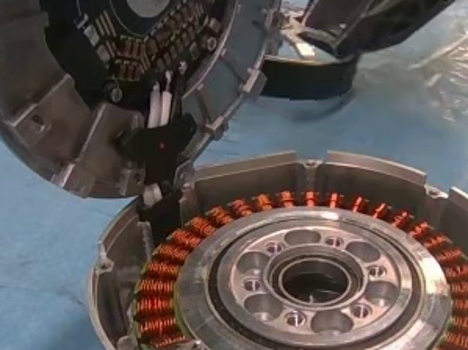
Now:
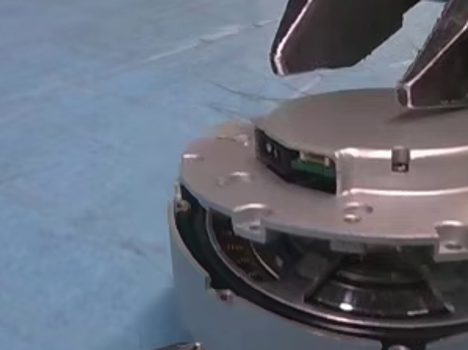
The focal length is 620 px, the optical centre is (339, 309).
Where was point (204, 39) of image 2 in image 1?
hidden
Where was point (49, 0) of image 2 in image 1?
out of view
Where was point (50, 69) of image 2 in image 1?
out of view
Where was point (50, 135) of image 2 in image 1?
out of view
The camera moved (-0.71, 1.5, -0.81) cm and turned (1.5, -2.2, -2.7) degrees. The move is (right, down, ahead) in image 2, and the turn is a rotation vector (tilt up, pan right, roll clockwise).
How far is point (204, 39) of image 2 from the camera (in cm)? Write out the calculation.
In image 1: hidden, so can't triangulate
Depth by eye ≈ 31.4 cm
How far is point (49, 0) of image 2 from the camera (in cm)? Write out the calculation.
In image 1: out of view, so can't triangulate
Depth by eye ≈ 34.3 cm
